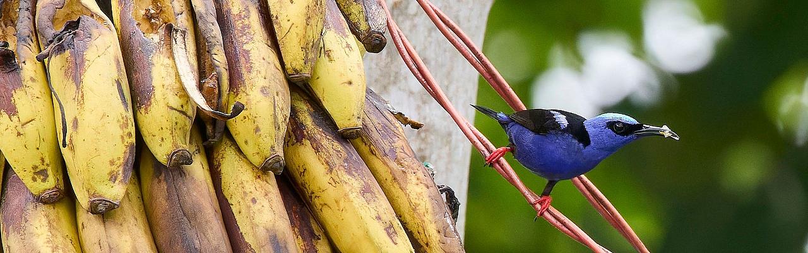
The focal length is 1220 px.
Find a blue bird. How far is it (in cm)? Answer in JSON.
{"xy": [565, 142], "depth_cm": 68.1}
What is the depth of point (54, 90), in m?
0.434
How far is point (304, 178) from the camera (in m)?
0.470
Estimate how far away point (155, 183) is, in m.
0.448
